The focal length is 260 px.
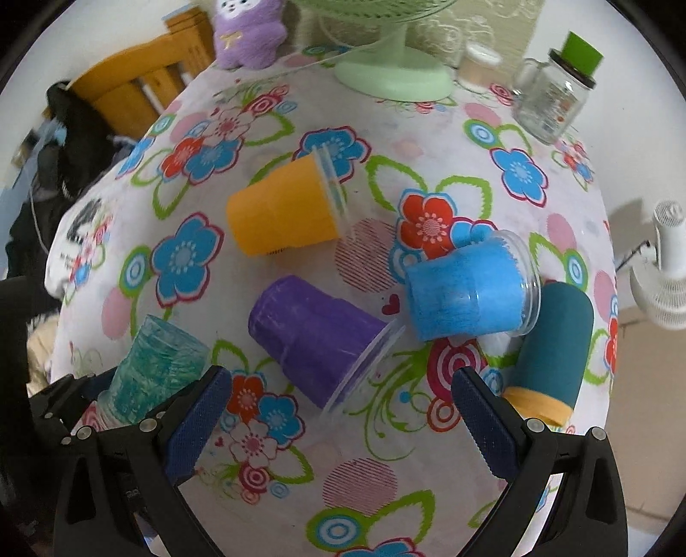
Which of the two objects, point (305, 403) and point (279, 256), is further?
point (279, 256)

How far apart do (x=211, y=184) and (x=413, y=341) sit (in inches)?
9.89

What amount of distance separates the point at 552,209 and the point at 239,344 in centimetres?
36.2

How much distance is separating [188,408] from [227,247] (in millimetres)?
175

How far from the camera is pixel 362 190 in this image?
231 mm

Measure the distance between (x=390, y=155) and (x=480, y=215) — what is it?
10.8cm

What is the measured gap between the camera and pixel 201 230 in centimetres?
22.7

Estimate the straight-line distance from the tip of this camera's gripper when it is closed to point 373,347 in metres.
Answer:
0.018

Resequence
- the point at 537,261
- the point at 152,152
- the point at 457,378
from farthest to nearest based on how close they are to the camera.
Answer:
the point at 152,152, the point at 537,261, the point at 457,378

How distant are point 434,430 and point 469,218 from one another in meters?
0.190

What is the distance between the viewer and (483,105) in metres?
0.268

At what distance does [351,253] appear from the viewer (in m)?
0.216

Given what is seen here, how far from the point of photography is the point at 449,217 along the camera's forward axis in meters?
0.222

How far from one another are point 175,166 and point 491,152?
1.260 ft

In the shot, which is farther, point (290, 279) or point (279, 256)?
point (279, 256)

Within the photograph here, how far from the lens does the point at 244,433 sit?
0.182 m

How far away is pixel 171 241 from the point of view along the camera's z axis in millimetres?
227

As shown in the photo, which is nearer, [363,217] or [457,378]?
[457,378]

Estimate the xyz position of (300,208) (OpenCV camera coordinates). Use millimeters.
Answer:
(-26, -55, 163)

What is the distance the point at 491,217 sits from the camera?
22.2 centimetres

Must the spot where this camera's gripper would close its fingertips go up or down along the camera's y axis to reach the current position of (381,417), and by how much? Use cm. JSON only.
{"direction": "down", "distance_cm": 5.8}

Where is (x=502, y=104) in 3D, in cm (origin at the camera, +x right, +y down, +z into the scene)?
(25.1, -29.3, 27.2)

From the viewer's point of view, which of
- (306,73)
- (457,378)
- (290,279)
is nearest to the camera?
(457,378)

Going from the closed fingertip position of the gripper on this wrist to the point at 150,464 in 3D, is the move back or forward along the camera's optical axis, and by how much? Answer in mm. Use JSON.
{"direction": "back", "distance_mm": 83}

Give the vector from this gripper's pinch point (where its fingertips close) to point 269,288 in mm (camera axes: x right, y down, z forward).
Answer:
(-45, -39, 29)

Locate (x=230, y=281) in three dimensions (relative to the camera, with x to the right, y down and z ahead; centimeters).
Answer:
(-9.5, -1.0, 21.4)

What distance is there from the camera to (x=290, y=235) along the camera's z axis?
0.585 ft
